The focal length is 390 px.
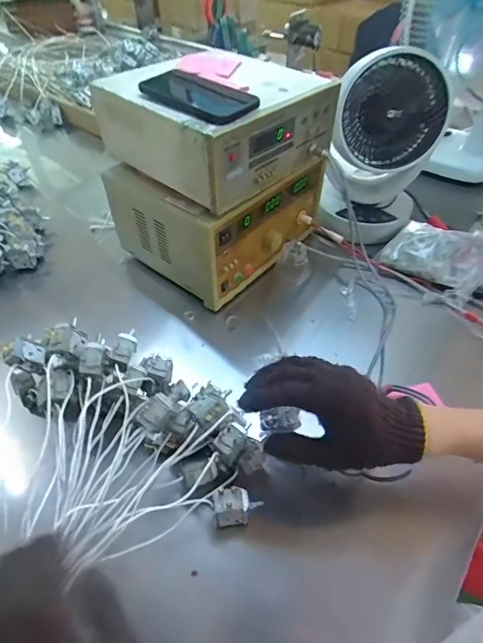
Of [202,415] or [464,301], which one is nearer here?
[202,415]

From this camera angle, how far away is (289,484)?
51.7 centimetres

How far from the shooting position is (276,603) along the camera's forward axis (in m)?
0.476

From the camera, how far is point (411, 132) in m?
0.721

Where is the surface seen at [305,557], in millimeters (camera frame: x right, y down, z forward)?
(82, 305, 498)

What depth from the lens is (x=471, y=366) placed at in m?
0.640

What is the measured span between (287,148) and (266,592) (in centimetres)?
60.2

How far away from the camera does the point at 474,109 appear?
1.282m

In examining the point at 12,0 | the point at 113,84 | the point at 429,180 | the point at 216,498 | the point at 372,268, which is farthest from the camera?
the point at 12,0

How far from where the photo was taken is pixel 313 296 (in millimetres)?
690

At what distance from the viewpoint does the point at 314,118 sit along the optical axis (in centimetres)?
56.7

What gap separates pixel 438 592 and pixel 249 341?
0.406 metres

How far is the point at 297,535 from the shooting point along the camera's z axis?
1.651ft

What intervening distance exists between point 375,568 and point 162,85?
26.93 inches

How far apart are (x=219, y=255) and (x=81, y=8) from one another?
1.806 m

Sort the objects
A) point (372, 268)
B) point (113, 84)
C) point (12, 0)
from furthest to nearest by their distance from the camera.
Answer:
point (12, 0)
point (372, 268)
point (113, 84)

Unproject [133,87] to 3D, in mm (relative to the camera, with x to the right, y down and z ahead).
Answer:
(-149, -324, 533)

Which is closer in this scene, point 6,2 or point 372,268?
point 372,268

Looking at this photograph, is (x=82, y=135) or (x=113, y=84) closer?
(x=113, y=84)

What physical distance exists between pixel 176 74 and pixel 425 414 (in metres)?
0.523

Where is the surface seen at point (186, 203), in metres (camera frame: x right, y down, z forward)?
(-0.080, -0.172, 0.562)

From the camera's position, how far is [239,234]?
2.015 ft

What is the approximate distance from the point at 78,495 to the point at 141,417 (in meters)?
0.115
